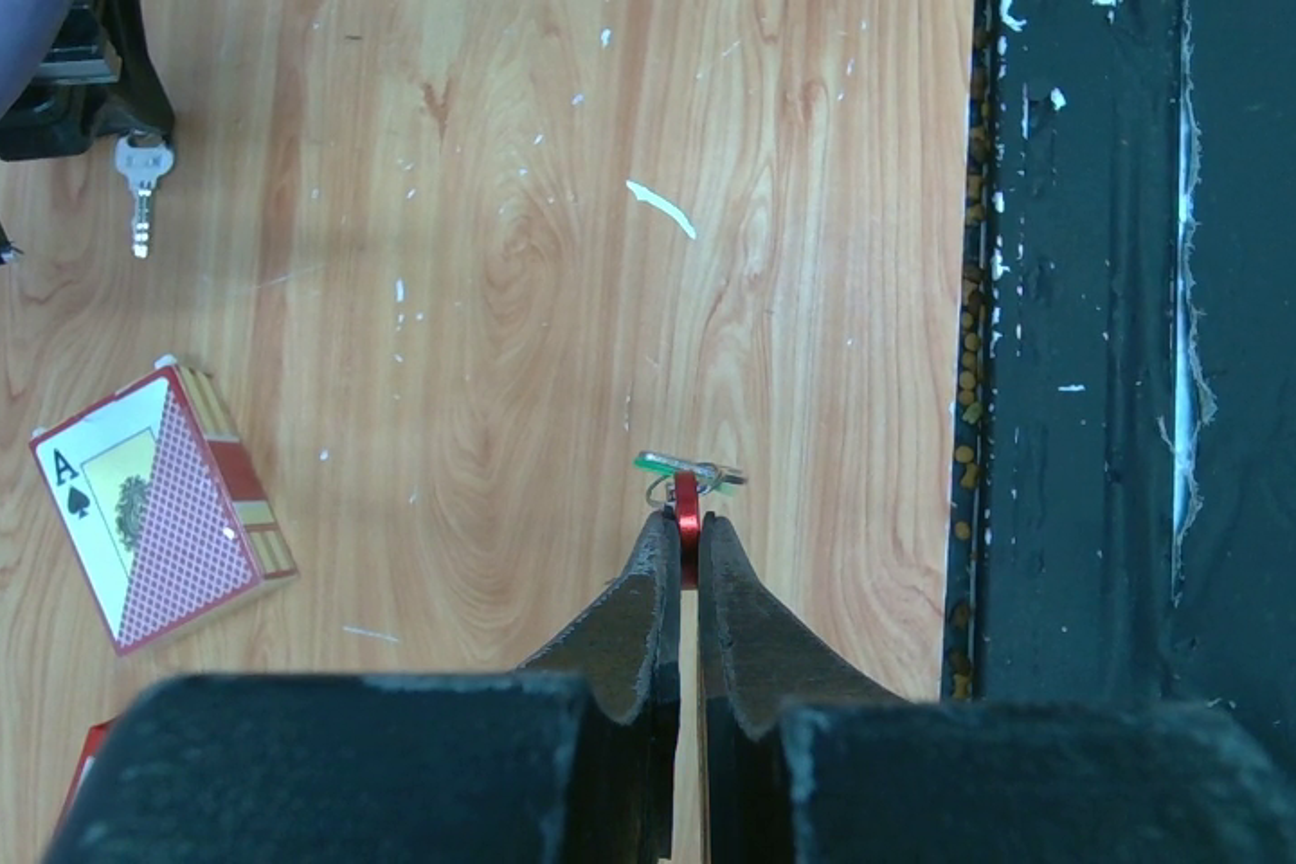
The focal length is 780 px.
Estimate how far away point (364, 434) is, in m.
0.30
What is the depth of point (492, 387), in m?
0.29
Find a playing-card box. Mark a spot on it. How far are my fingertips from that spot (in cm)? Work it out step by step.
Where the fingertips would meet: at (692, 530), depth ≈ 14.9 cm
Playing-card box: at (148, 472), depth ≈ 28.6 cm
Ahead = object depth − fingertip depth = 28.6 − 14.9 = 13.7 cm
Right of the fingertips ≈ -20.3 cm
Down from the fingertips ≈ -0.5 cm
Total distance = √(ahead² + right² + down²) = √(13.7² + (-20.3)² + (-0.5)²) = 24.5 cm
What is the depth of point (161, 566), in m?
0.28
